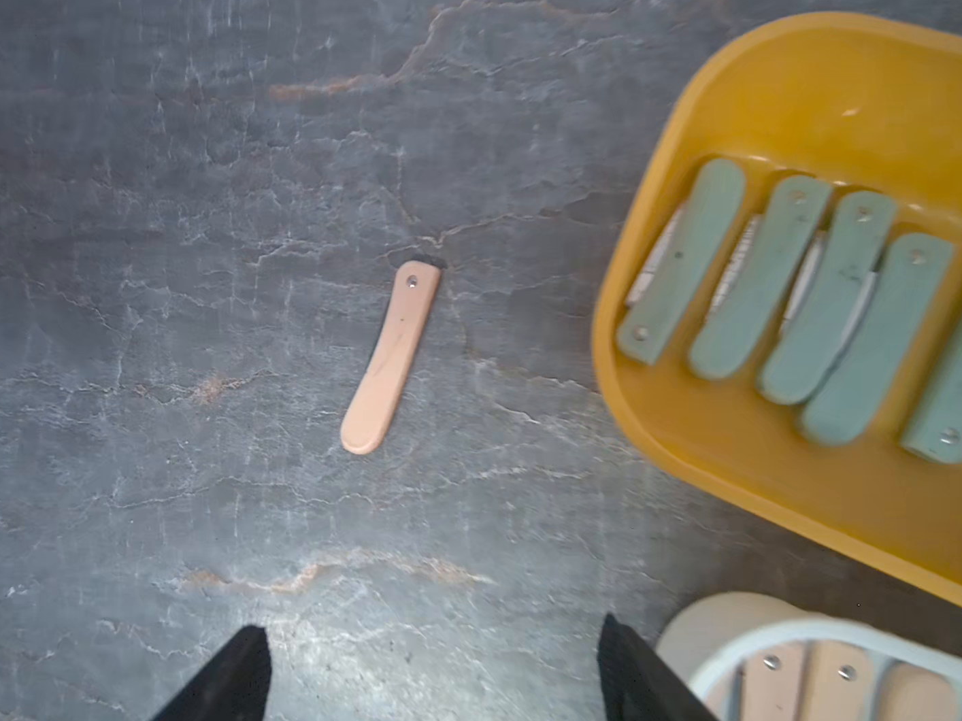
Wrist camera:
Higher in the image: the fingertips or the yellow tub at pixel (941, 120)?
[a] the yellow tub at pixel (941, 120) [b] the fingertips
[a]
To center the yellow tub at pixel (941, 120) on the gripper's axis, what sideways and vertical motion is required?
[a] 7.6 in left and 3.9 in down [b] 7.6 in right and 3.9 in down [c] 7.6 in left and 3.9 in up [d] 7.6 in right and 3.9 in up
[d]
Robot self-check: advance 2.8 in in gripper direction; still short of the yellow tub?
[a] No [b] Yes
[b]
